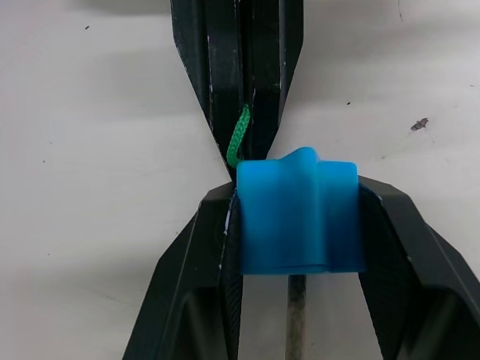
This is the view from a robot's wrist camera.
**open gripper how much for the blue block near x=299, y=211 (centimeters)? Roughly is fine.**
3 centimeters

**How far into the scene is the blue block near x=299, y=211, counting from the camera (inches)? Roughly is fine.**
3 inches

